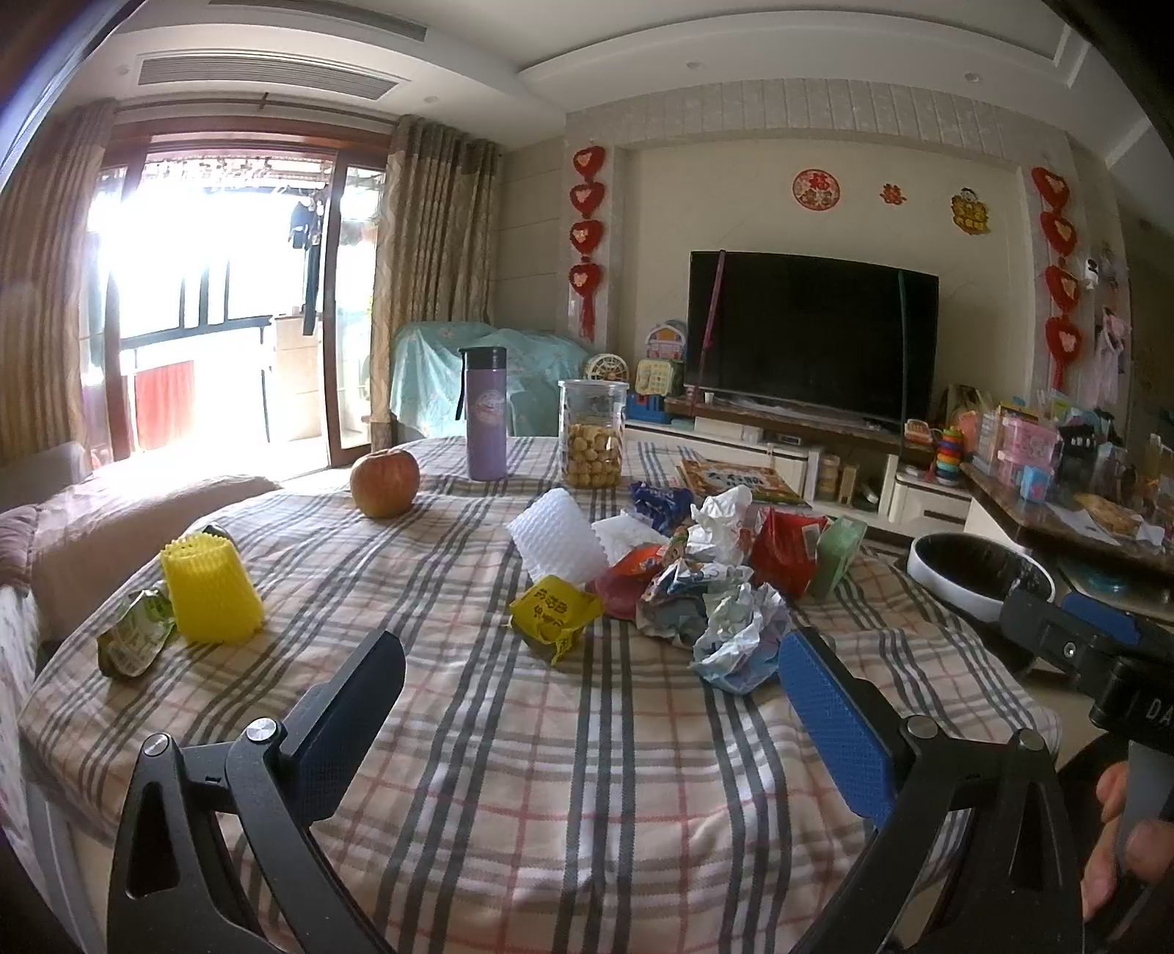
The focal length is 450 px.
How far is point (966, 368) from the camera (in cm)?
150.3
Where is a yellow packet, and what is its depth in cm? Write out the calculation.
Pixel: (555, 610)
Edges: (530, 588), (580, 635)
Span in the image = sqrt((580 - 530)**2 + (635 - 588)**2) = 69 px
Actual span ~ 4.5 cm
Depth = focal length * actual span / span in the image = 450 * 4.5 / 69 = 29.3 cm
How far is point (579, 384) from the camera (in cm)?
61.2
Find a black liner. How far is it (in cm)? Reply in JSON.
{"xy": [980, 573], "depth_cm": 42.7}
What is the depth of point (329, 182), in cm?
179.5
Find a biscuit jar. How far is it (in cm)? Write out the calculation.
Pixel: (591, 434)
Edges: (559, 432), (621, 435)
Span in the image = sqrt((621 - 559)**2 + (435 - 432)**2) = 62 px
Actual span ~ 8.8 cm
Depth = focal length * actual span / span in the image = 450 * 8.8 / 62 = 63.9 cm
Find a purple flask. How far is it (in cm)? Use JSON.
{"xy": [485, 415], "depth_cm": 63.1}
